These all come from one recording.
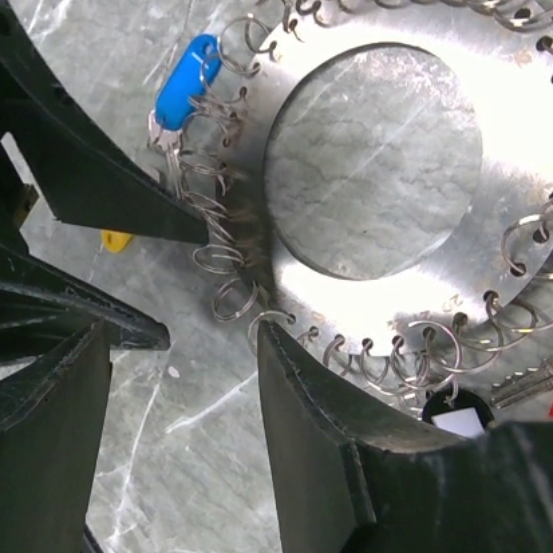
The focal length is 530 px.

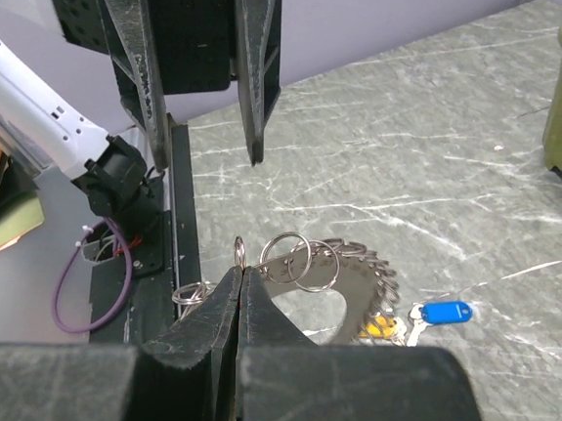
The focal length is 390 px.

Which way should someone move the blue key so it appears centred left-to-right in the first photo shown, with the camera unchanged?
right
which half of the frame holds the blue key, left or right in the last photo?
right
